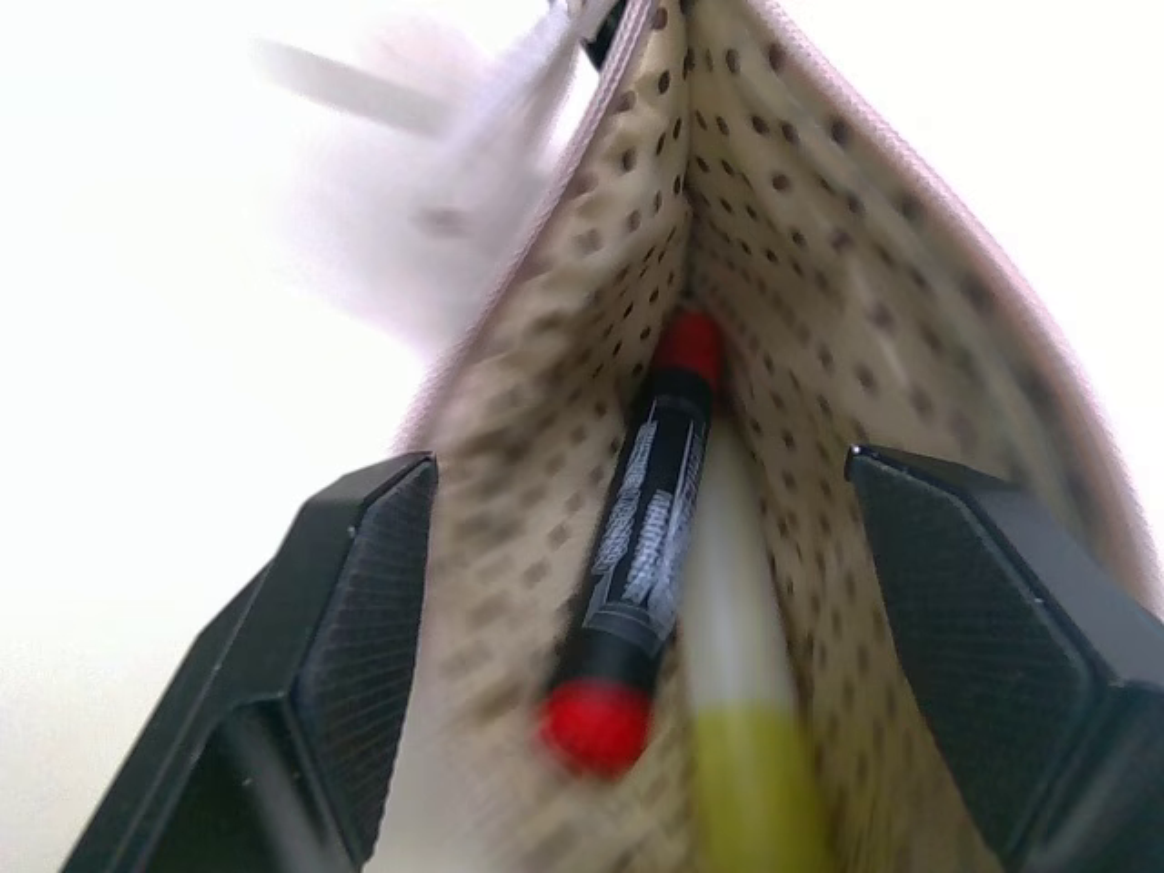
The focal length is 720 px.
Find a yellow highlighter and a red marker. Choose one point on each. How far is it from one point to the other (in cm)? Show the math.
Yellow highlighter: pixel (744, 730), depth ≈ 14.5 cm
Red marker: pixel (641, 548), depth ≈ 14.7 cm
Gap in the image plane ≈ 4.2 cm
Depth gap = 14.7 - 14.5 = 0.2 cm
Total distance = √(gap in the image plane² + depth gap²) = √(4.2² + 0.2²) = 4.2 cm
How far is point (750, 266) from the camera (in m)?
0.141
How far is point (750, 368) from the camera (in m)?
0.156
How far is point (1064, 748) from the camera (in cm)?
5.9
